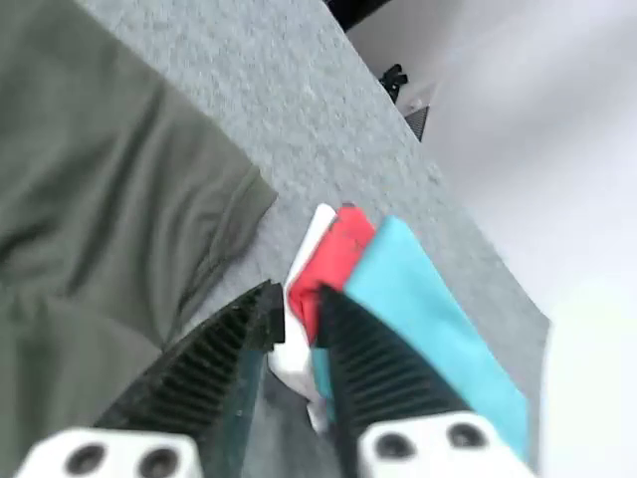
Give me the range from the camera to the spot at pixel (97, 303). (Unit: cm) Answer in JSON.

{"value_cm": 22.6}

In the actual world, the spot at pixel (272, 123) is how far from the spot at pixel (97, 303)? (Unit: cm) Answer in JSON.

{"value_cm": 18.6}

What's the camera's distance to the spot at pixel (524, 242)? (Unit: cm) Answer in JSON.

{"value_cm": 74.0}

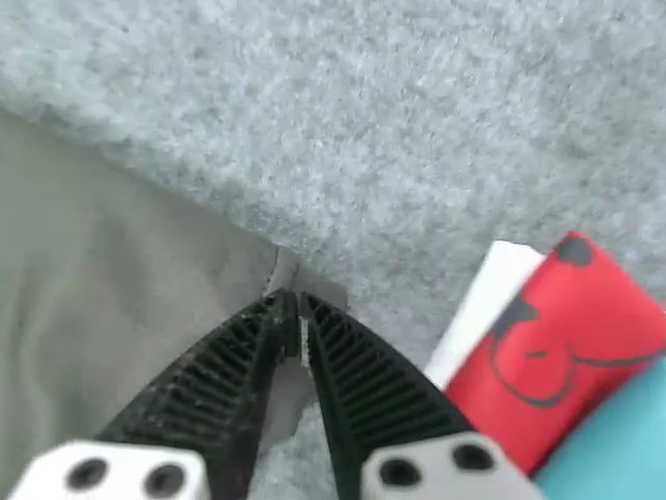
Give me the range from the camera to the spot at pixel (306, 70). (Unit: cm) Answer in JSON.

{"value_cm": 14.3}

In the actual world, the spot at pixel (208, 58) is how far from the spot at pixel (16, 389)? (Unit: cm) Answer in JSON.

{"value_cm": 11.0}

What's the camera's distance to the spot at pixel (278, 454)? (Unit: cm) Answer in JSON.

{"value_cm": 16.7}

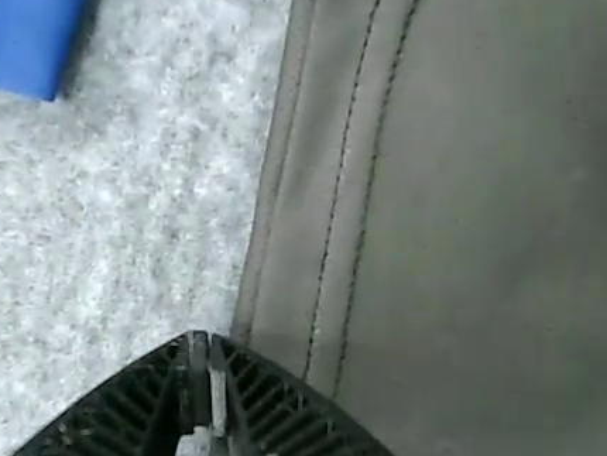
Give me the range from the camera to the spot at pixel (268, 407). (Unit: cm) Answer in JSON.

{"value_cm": 10.1}

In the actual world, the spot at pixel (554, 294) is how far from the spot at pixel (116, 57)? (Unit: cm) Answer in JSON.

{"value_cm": 9.7}

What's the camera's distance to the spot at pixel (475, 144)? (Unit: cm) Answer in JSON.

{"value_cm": 12.7}

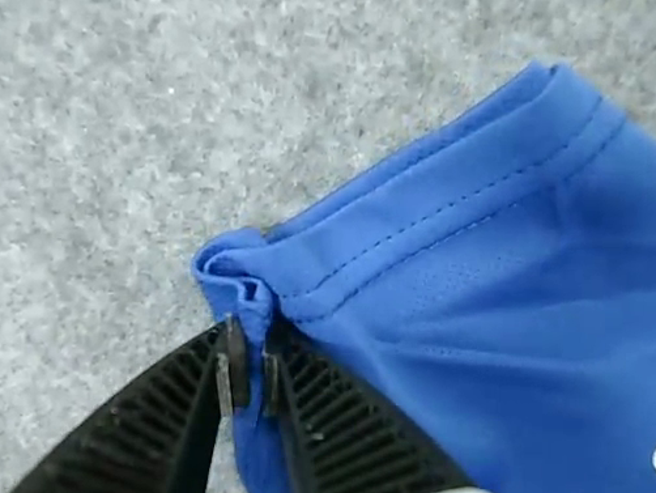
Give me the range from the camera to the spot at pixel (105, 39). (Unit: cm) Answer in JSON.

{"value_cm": 11.5}

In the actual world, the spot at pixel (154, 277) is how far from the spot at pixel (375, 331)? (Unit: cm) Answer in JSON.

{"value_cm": 4.8}

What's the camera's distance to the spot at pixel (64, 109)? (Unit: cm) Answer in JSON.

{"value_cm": 11.6}

